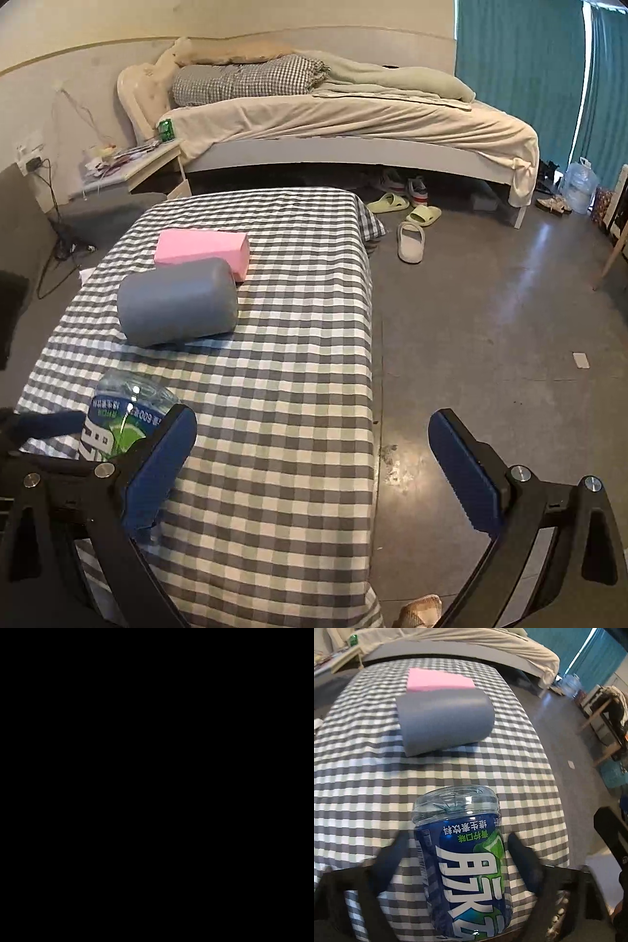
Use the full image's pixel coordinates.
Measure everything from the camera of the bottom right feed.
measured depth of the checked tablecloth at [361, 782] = 0.136 m
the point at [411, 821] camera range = 0.136 m
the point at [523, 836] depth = 0.159 m
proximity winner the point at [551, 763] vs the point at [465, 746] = The point at [465, 746]
